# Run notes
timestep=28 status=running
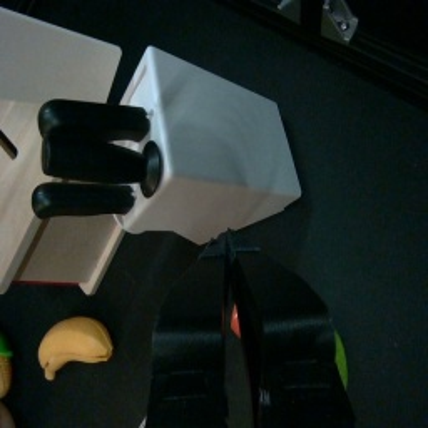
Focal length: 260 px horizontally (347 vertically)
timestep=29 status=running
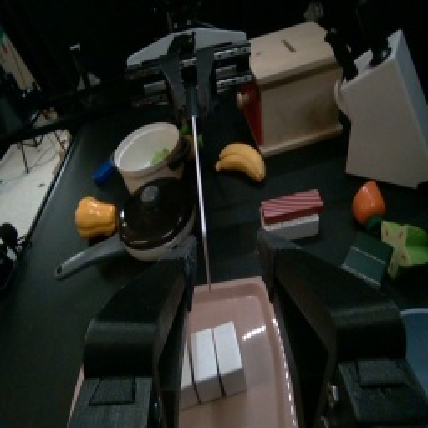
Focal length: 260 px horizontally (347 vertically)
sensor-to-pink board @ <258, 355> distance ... 0.266 m
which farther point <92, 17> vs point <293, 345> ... point <92, 17>
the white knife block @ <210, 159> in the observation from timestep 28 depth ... 0.172 m
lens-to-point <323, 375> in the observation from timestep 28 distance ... 0.070 m
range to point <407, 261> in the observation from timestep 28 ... 0.215 m
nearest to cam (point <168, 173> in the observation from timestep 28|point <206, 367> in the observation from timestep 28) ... point <206, 367> in the observation from timestep 28
